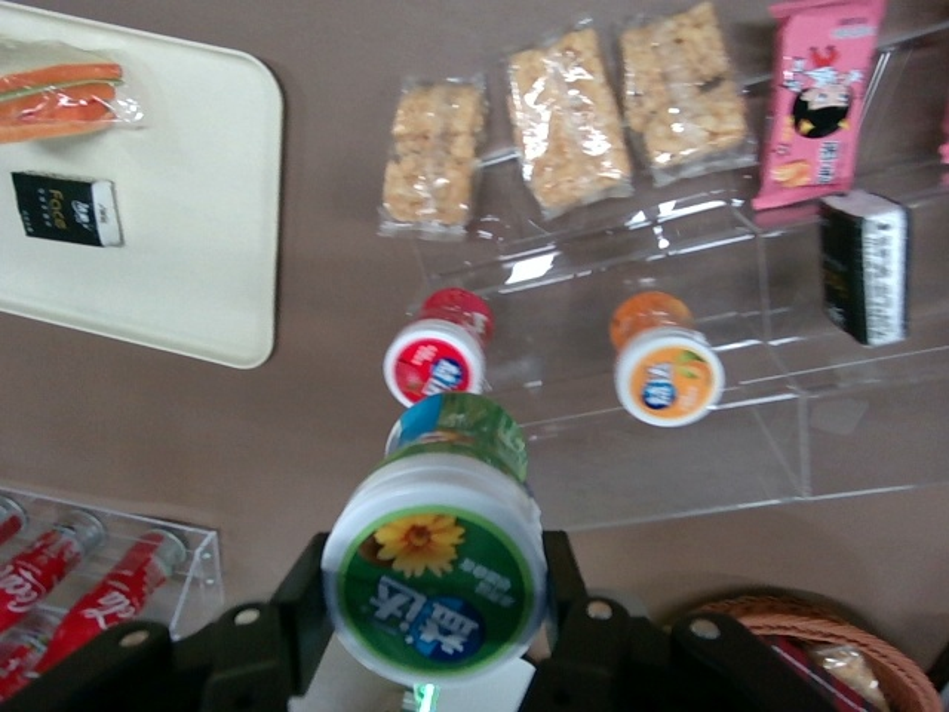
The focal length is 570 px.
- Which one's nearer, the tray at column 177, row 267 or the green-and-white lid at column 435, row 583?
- the green-and-white lid
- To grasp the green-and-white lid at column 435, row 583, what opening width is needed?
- about 5 cm
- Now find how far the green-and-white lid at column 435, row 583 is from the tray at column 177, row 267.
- about 48 cm
